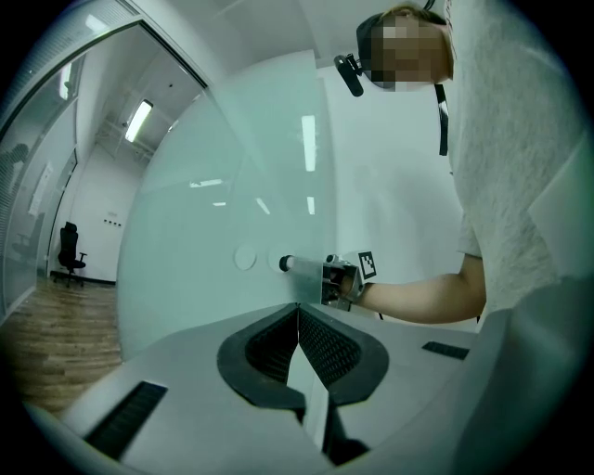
The spot at pixel (x=207, y=331) and the spot at pixel (x=314, y=329): which one is nearer to the camera?
the spot at pixel (x=207, y=331)

Depth estimate for the spot at pixel (x=246, y=323), please. Measure in millimeters.
76 millimeters

Guess how far the spot at pixel (x=325, y=360) is from the lens. Measure in millimeters.
71 millimeters

Estimate the true distance between the spot at pixel (x=246, y=323) and the spot at pixel (x=352, y=332). Measure in millimeters.
62 millimeters

how far away is the spot at pixel (x=333, y=345) from the camera in this shot
Measure in millimeters.
68 millimeters

Estimate how far from the lens the spot at pixel (x=352, y=332) is. Measure in millimeters.
65 millimeters

Quick one: depth of the spot at pixel (x=251, y=321) (millimeters)?
78 millimeters

